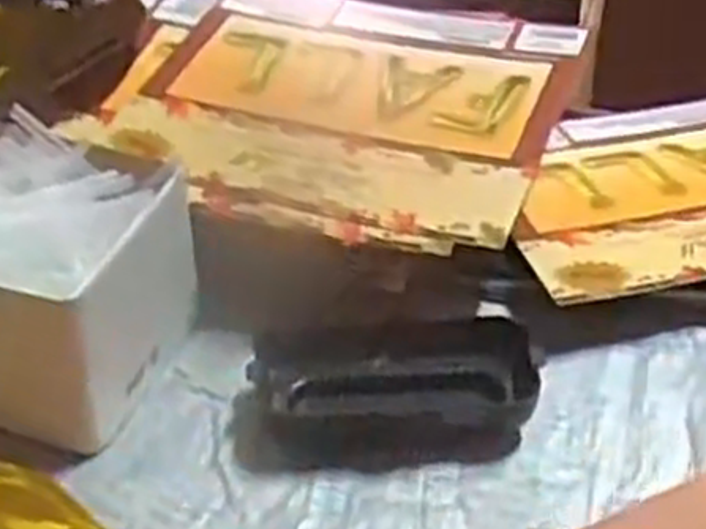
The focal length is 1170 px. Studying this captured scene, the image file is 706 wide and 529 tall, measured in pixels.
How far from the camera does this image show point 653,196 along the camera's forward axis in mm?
553

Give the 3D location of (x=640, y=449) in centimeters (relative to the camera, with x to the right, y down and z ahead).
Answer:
(11.1, 7.1, 44.9)

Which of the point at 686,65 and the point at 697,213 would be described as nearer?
the point at 697,213

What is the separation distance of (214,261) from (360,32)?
0.156 m

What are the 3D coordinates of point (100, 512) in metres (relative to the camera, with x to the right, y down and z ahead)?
(-0.093, 0.091, 0.430)

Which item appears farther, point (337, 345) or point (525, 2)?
point (525, 2)

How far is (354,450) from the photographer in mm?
449

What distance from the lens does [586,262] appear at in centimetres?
50.7

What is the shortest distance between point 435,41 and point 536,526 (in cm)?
25.8

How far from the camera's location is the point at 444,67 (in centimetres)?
55.2

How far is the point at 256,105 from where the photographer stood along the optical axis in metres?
0.547

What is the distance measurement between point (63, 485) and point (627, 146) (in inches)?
12.86

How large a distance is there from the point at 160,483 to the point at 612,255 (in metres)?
0.216

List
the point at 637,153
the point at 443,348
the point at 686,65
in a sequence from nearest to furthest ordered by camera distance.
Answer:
the point at 443,348 < the point at 637,153 < the point at 686,65

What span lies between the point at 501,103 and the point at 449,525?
0.654ft

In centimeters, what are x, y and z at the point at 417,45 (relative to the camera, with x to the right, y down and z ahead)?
(3.2, -10.8, 57.6)

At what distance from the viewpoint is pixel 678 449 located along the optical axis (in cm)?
45.0

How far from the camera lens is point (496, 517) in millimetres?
423

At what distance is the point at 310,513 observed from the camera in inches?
16.80

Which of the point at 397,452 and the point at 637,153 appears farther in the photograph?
the point at 637,153

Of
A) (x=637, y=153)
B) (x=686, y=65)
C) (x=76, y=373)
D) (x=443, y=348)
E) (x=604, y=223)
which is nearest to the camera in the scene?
(x=76, y=373)

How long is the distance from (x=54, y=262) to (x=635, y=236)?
251mm

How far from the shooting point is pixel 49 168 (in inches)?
18.35
